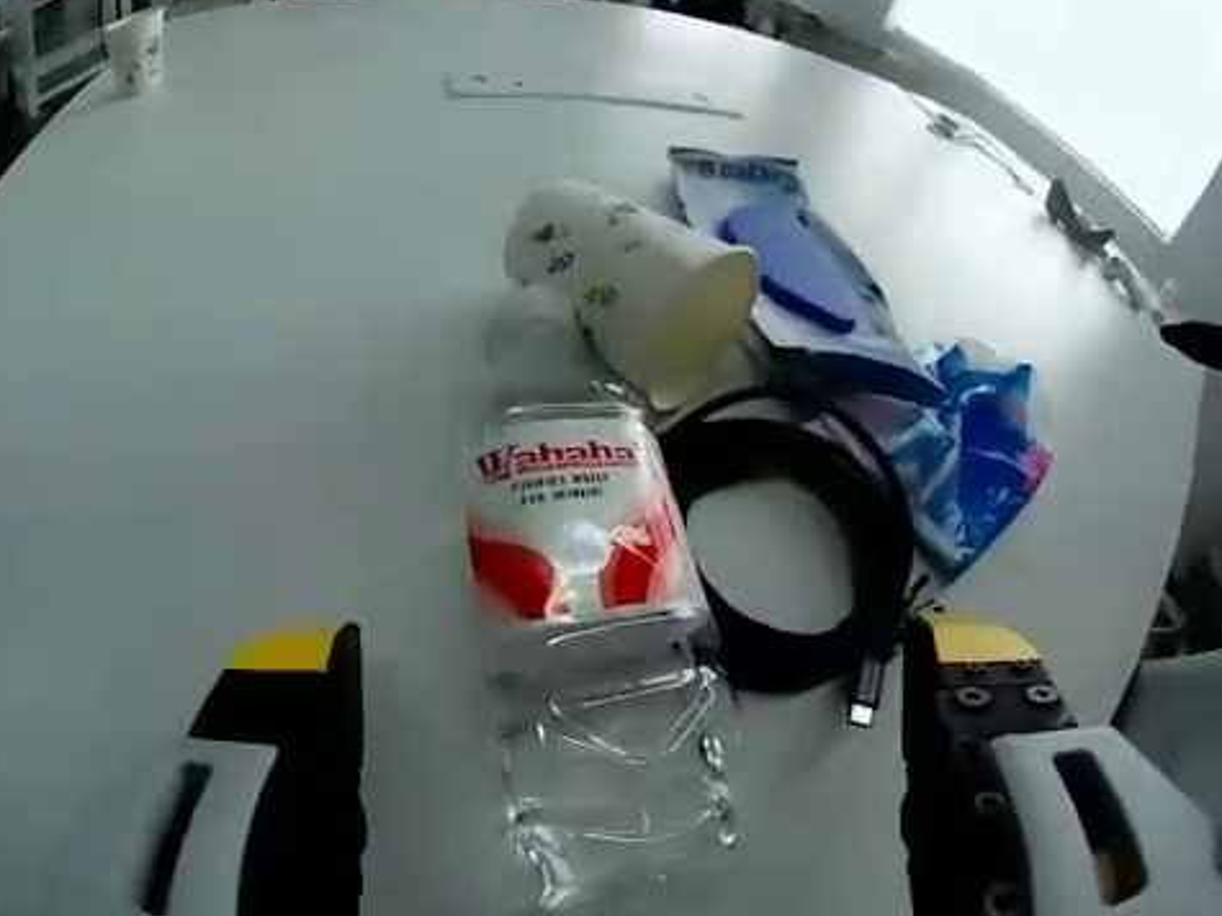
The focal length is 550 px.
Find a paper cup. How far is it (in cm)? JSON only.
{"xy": [662, 292], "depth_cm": 17.4}
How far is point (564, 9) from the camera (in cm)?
70.6
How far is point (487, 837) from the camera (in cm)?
10.4
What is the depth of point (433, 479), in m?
0.170
